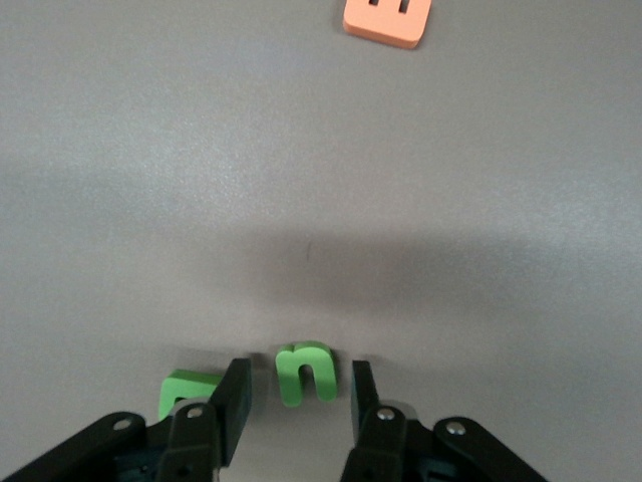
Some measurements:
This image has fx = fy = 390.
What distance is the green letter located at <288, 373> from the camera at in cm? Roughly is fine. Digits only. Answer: 16
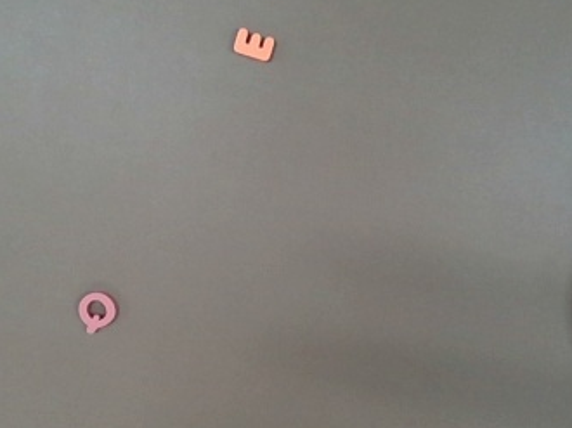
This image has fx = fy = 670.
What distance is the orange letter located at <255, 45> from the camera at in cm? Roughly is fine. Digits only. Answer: 58
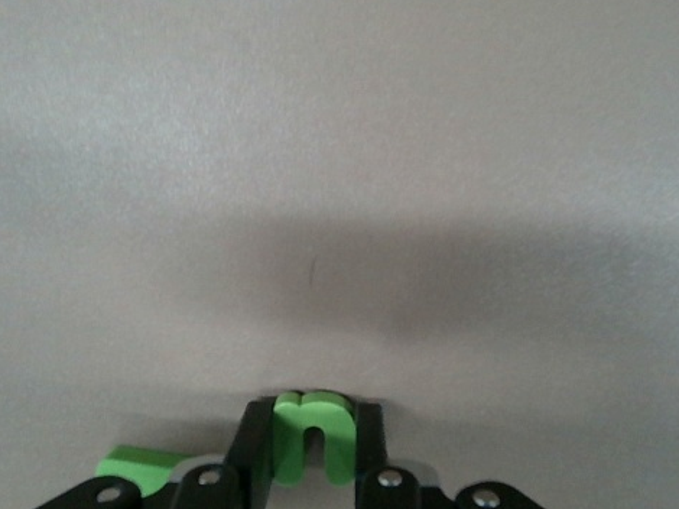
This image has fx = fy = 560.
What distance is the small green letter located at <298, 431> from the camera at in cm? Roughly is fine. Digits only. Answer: 16
